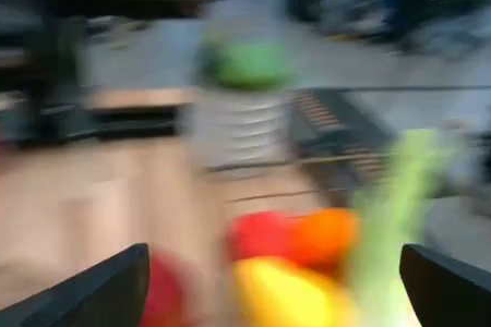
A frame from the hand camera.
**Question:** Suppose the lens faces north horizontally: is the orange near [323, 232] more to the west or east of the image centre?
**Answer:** east

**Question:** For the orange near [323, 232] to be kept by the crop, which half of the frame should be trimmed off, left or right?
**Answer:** left

